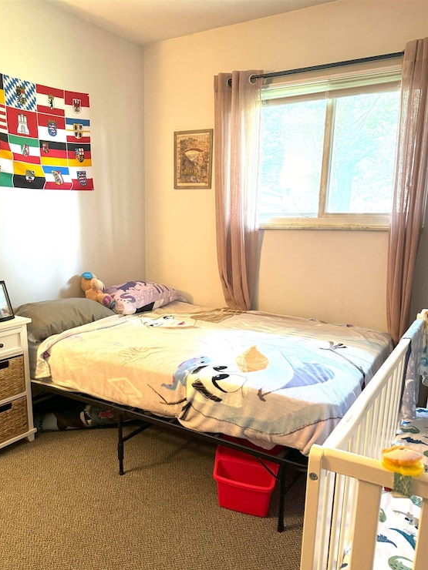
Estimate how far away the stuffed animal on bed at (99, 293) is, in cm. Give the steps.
Endpoints: (87, 272), (110, 309)
Real size ~ 33.0 cm
Apparent size = sqrt((110 - 87)**2 + (309 - 272)**2) = 44 px
Focal length ~ 440 px
Depth = focal length * real size / apparent size = 440 * 33.0 / 44 = 330.0 cm
